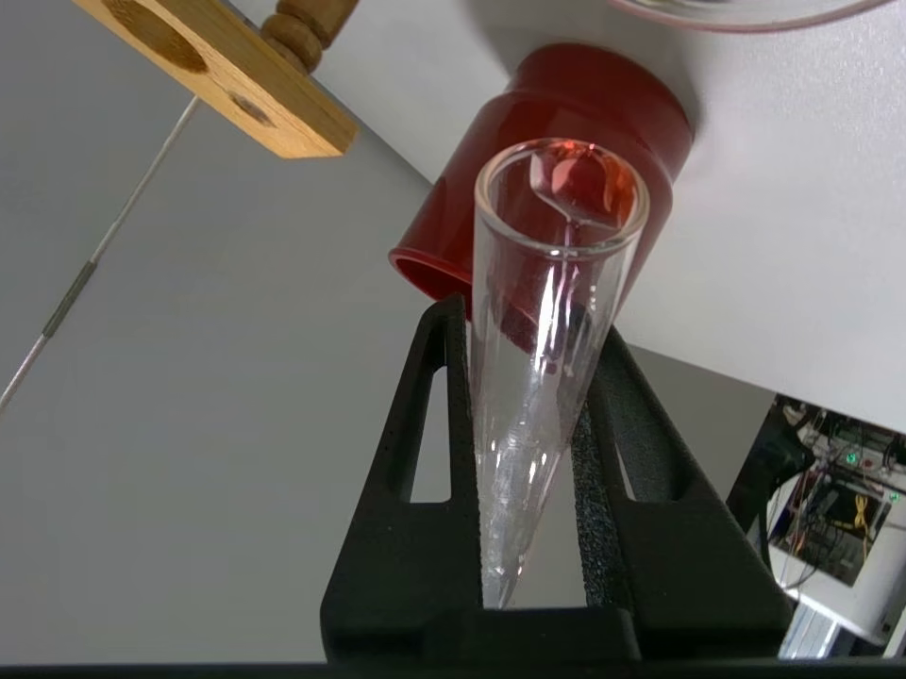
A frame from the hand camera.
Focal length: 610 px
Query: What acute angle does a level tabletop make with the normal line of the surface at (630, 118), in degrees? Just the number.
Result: 8
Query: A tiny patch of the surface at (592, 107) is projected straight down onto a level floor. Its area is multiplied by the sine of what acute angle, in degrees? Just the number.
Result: 5
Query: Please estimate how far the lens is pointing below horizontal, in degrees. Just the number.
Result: 5
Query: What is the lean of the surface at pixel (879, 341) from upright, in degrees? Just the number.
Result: 90
